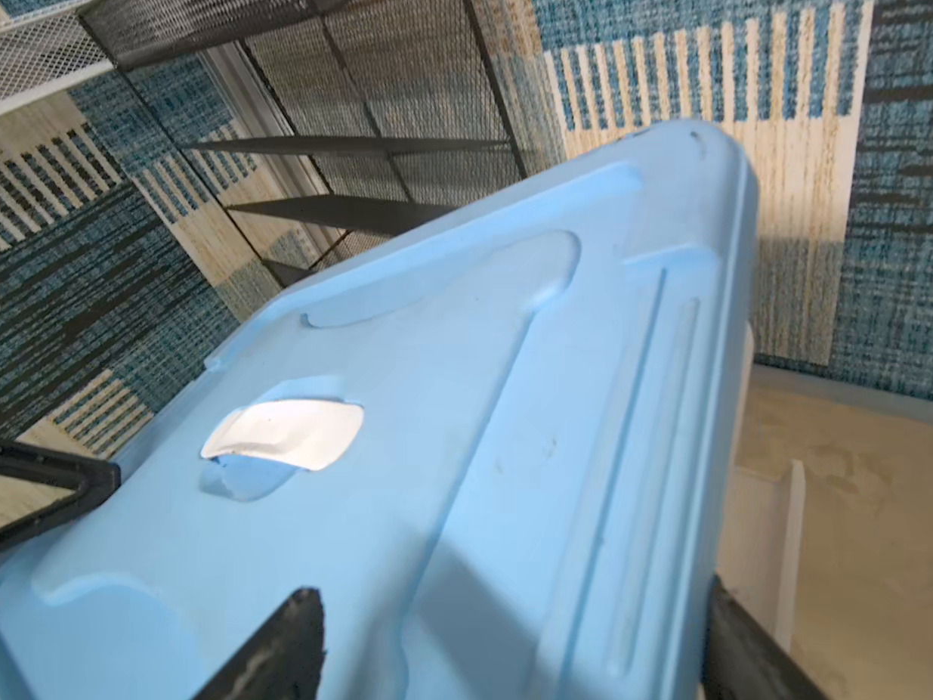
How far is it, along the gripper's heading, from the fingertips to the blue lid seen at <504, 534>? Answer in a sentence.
Counting only the direction the gripper points, the blue lid seen at <504, 534> is ahead of the jaw tips by 1.9 centimetres.

